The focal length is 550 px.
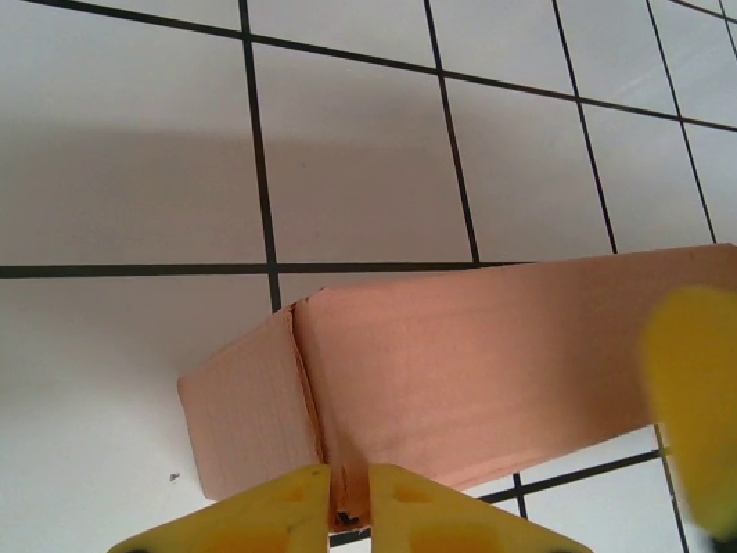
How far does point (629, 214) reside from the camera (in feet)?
1.061

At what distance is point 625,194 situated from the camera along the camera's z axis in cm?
32.7

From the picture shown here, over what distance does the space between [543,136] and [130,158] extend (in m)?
0.214

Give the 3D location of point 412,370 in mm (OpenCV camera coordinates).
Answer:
(8, 18, 102)

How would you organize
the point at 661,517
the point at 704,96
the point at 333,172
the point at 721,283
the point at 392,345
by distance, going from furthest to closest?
the point at 704,96 → the point at 661,517 → the point at 333,172 → the point at 721,283 → the point at 392,345

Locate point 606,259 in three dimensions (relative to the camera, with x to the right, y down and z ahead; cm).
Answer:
(5.8, -0.4, 13.8)

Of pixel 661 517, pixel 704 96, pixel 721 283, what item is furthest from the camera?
pixel 704 96

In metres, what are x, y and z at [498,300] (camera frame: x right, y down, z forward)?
(0.027, 0.005, 0.116)

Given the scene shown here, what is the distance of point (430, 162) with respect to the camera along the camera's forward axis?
25.9cm

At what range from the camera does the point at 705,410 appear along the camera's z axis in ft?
0.290

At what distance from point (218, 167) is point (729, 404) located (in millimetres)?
176

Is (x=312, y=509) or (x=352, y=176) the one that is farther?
(x=352, y=176)

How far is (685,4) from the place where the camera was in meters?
0.424

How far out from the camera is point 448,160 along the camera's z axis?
0.265 metres

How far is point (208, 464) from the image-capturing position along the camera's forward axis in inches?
6.37

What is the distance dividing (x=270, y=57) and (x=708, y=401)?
20.5 cm

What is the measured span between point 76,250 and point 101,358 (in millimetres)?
36

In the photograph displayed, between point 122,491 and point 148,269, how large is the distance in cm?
7.2

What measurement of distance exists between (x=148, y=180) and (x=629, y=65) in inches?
12.52

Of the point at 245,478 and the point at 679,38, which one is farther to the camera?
the point at 679,38

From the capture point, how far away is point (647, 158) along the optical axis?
1.139ft

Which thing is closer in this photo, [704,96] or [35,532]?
[35,532]

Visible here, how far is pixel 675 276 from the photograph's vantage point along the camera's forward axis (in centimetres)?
15.0
